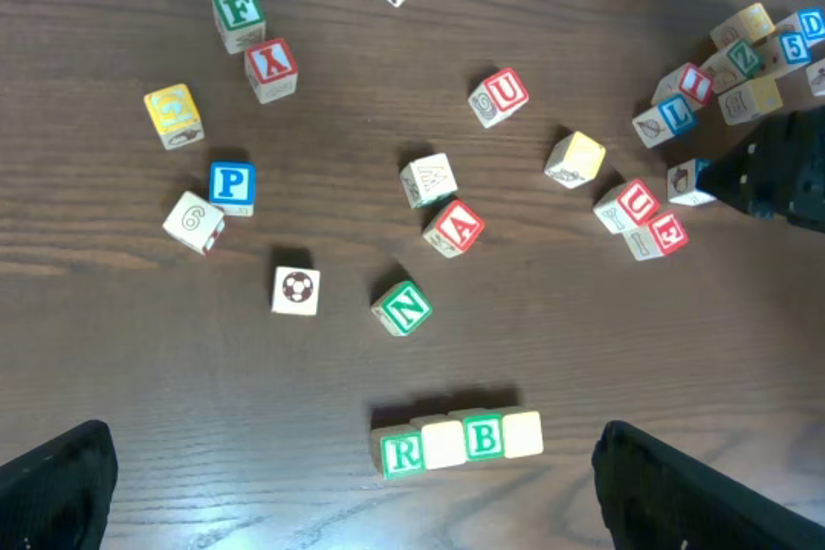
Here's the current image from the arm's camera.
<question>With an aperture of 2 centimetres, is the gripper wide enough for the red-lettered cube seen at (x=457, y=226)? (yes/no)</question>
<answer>no</answer>
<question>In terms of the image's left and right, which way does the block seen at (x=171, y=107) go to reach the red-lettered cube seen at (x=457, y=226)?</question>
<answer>right</answer>
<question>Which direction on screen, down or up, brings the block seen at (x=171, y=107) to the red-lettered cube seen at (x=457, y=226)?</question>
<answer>down</answer>
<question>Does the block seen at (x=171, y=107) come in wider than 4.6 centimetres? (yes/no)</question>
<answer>no</answer>
